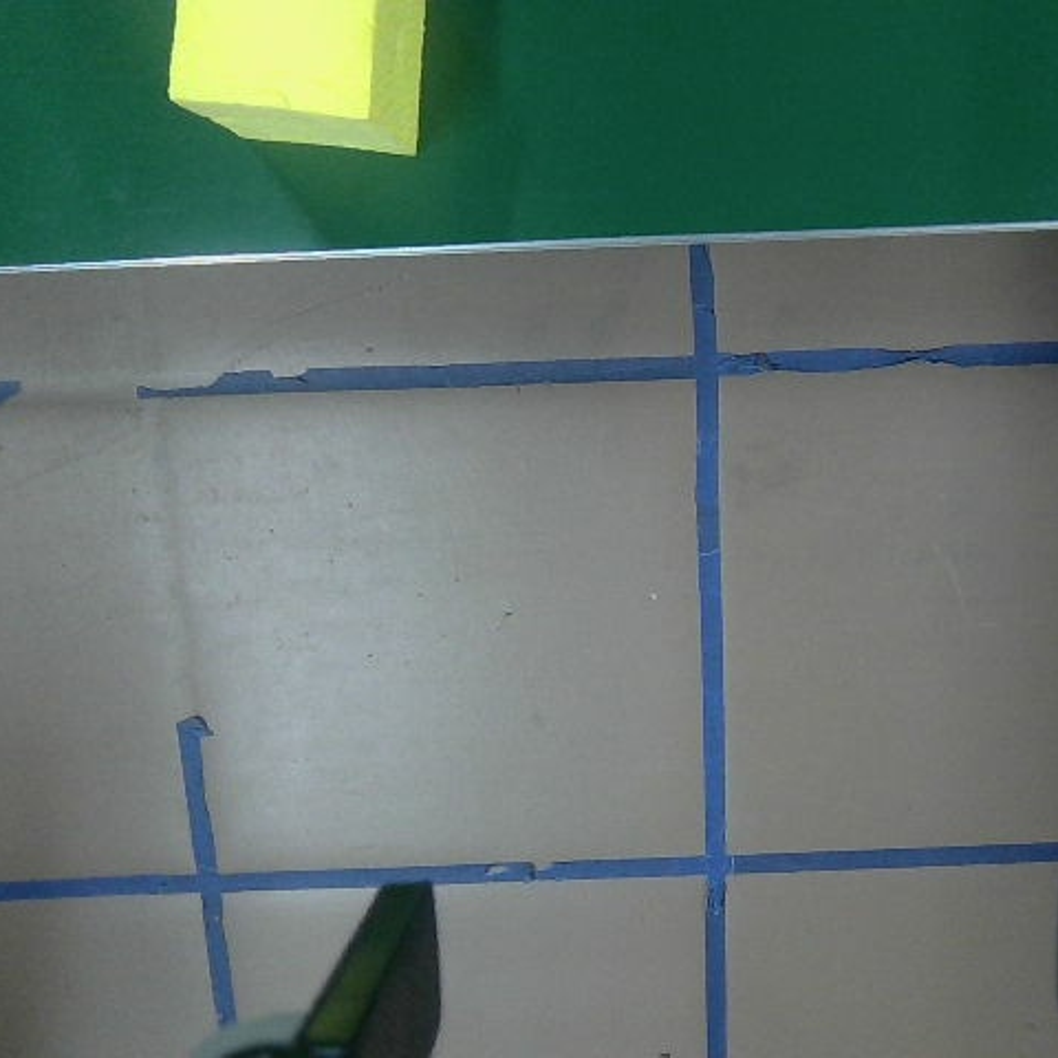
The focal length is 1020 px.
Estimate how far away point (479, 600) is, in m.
0.498
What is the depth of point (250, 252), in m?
0.367
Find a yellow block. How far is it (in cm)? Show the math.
Position in the image: (298, 69)
Opposite edges: (168, 78), (422, 78)
Apparent size = 422 − 168 = 254 px
Physical size ≈ 8.0 cm
Depth = focal length × physical size ÷ apparent size = 1020 × 8.0 ÷ 254 = 32.1 cm
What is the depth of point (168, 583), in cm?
49.4
